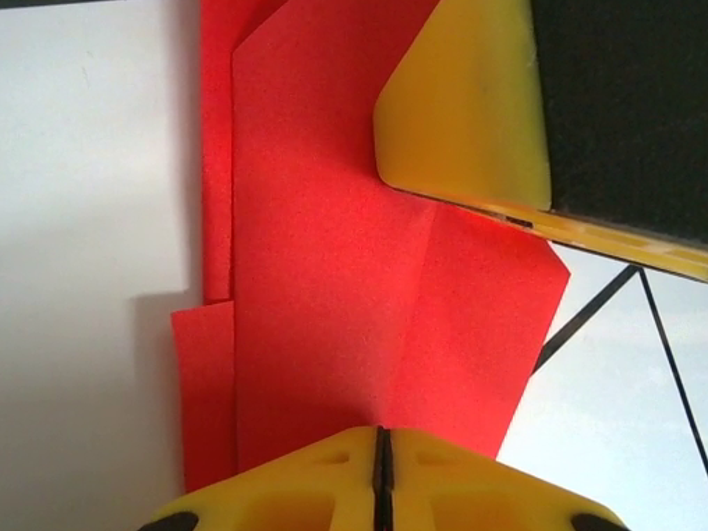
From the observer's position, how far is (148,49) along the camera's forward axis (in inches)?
3.48

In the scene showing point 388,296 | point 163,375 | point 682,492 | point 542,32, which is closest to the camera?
point 542,32

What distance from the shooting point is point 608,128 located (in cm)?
5.6

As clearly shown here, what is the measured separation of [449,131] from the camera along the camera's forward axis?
7.2cm

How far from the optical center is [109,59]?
8.5 centimetres

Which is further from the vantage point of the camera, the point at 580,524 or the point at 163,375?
the point at 163,375

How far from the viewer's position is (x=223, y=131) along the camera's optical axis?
9.2 centimetres

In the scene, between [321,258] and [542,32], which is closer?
[542,32]

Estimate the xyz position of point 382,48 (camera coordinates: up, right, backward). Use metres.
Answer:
(0.042, 0.006, -0.106)

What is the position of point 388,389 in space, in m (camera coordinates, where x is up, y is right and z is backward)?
(-0.023, 0.007, -0.105)

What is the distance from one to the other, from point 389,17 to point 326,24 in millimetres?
15

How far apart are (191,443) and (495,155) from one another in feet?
0.199

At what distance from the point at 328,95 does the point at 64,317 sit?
0.056 metres

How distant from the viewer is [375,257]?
103 millimetres

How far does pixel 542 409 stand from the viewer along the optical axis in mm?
136

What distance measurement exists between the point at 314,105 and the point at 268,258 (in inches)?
1.13

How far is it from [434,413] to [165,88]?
7.8cm

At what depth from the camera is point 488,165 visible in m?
0.064

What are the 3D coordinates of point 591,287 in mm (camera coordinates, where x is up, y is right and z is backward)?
(-6, 69, -156)

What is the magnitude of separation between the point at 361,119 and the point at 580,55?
0.167 feet

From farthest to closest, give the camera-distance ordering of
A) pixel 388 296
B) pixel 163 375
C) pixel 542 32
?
pixel 388 296 > pixel 163 375 > pixel 542 32

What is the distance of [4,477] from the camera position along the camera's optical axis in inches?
2.80

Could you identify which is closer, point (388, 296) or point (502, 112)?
point (502, 112)
